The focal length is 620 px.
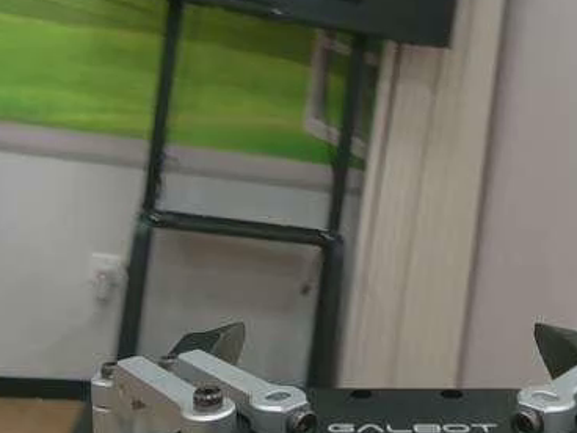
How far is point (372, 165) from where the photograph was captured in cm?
177.1

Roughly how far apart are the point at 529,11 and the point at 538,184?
0.520 meters

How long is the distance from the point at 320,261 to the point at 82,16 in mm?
941

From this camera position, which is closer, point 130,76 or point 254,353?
point 130,76

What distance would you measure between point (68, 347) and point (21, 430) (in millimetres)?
256

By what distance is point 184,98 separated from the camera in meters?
1.793

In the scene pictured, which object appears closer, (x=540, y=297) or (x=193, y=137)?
(x=540, y=297)

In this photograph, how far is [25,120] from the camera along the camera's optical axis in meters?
1.744

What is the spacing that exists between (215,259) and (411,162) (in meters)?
0.646

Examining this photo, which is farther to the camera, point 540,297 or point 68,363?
point 68,363

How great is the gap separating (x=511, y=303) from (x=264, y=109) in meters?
0.901

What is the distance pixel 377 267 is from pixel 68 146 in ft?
3.046

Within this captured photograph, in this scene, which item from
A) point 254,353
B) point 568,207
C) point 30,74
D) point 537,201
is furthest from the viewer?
point 254,353

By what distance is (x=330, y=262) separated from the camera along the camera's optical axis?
175.2 centimetres

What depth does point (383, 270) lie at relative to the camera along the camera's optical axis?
5.872 ft

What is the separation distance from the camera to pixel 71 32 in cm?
173.0

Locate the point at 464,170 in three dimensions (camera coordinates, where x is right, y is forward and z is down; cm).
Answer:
(52.6, 178.7, -13.7)

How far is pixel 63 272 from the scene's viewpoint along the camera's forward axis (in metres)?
1.810

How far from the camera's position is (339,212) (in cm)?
175.4

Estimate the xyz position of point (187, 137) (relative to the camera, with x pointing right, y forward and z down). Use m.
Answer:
(-0.287, 1.810, -0.228)

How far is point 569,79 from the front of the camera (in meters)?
1.468

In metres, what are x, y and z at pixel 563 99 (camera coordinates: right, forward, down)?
(0.697, 1.483, -0.296)

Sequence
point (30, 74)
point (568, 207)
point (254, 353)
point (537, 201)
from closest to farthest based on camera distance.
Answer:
1. point (568, 207)
2. point (537, 201)
3. point (30, 74)
4. point (254, 353)
